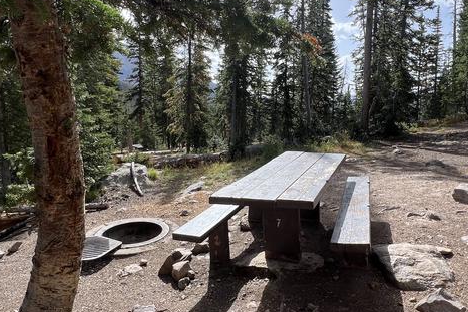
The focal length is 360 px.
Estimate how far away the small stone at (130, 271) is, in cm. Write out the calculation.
Endpoints: (118, 274), (143, 266)
Actual span ~ 35.4 cm
Span in pixels = sqrt((143 - 118)**2 + (274 - 266)**2) = 26 px
Distance from the camera = focal length * actual span / span in pixels = 360 * 35.4 / 26 = 490.2 cm
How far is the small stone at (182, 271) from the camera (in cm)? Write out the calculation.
Endpoints: (179, 261), (178, 281)
Actual span ~ 24.9 cm
Span in pixels = sqrt((179 - 178)**2 + (281 - 261)**2) = 20 px
Distance from the camera = focal length * actual span / span in pixels = 360 * 24.9 / 20 = 448.2 cm
